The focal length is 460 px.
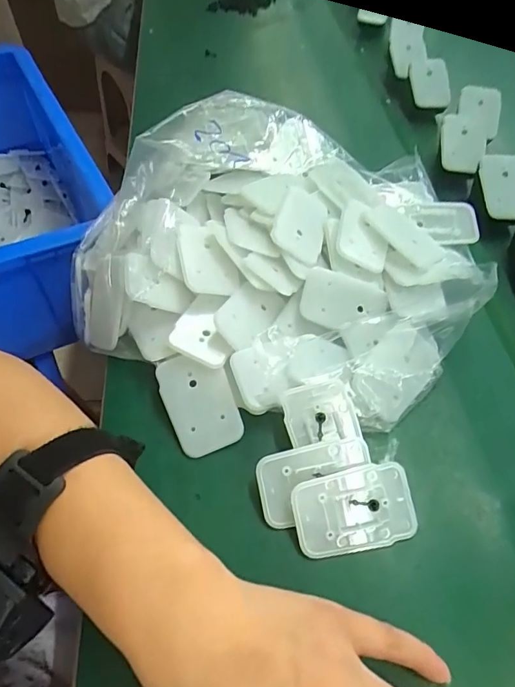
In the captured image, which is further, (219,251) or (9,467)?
(219,251)

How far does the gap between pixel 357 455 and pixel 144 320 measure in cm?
17.3

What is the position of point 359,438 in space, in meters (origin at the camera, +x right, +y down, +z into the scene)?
(0.063, 0.059, 0.287)

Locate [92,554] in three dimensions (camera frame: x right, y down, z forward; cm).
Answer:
(-7.1, 9.1, 19.9)

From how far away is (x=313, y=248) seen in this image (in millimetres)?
356

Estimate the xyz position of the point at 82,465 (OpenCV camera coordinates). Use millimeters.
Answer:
(-87, 60, 229)

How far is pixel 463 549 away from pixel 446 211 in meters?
0.256

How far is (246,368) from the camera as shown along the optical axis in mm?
308

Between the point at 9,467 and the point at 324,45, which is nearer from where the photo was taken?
the point at 9,467

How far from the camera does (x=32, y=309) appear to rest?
442mm

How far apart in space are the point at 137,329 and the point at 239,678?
22.4 centimetres

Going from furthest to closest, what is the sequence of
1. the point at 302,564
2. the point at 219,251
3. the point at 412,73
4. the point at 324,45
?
the point at 324,45
the point at 412,73
the point at 219,251
the point at 302,564

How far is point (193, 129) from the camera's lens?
377mm

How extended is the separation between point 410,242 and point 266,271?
12.1cm

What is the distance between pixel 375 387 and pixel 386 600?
0.124 metres

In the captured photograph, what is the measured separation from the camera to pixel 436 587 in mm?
256

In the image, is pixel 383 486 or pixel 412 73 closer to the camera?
pixel 383 486

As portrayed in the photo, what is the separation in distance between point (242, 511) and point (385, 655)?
104 mm

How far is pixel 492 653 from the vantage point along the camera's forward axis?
24.0 cm

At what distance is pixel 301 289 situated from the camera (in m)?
0.340

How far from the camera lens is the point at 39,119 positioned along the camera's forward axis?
0.528 m

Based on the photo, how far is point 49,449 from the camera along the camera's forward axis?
0.233m

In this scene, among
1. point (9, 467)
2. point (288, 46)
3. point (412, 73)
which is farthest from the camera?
point (288, 46)
